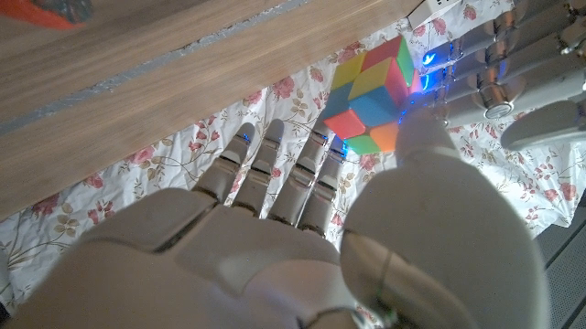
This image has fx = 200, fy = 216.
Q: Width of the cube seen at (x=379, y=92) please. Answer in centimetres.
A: 3.4 cm.
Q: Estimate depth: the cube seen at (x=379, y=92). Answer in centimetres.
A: 11.4 cm.
